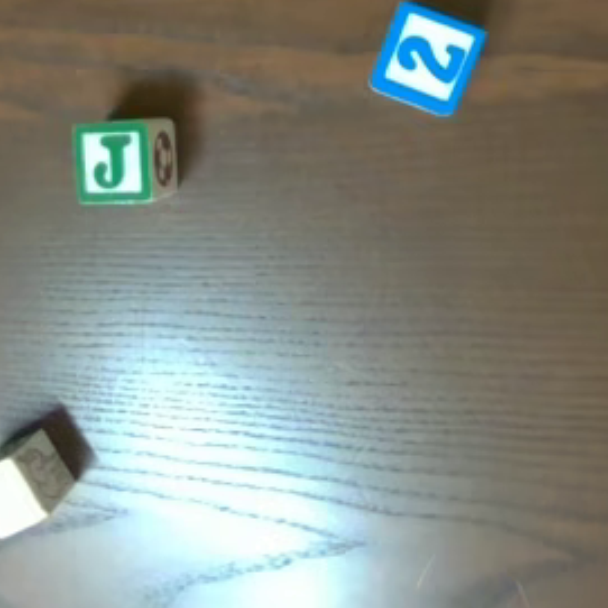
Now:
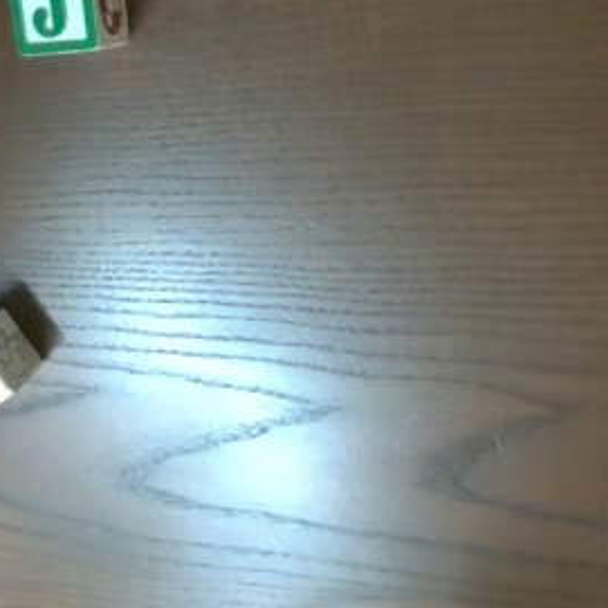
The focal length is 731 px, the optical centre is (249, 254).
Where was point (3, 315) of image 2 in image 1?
[41, 436]
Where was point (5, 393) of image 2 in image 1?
[39, 514]
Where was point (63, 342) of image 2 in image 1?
[97, 464]
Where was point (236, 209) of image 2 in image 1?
[270, 347]
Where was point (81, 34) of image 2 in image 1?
[137, 188]
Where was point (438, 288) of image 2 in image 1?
[461, 430]
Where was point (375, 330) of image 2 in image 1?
[399, 468]
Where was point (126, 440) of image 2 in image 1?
[151, 564]
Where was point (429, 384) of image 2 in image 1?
[451, 524]
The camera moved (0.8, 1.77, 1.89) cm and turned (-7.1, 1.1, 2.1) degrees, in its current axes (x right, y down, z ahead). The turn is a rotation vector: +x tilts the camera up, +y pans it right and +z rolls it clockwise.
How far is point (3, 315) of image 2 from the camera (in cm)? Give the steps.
Match in image 1: (41, 436)
Lens distortion: small
With the camera's turn undone = (41, 436) rotated by (7.1, -1.1, -2.1) degrees = (36, 351)
Shift in y = 351 - 315 = 36 px
Pixels from centre = 351 - 254 = 97 px
Depth = (focal length * move down - pixels from centre * move ahead) / shift = (731 * 1.77 - 97 * 1.89) / 36 = (1293.87 - 183.33) / 36 = 1110.54 / 36 = 30.8 cm
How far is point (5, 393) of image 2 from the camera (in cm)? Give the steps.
Match in image 1: (39, 514)
Lens distortion: small
With the camera's turn undone = (39, 514) rotated by (7.1, -1.1, -2.1) degrees = (39, 424)
Shift in x = 39 - 5 = 34 px
Pixels from centre = 39 - 249 = -210 px
Depth = (focal length * move right - pixels from centre * move ahead) / shift = (731 * 0.8 - (-210) * 1.89) / 34 = (584.8 - (-396.9)) / 34 = 981.7 / 34 = 28.9 cm
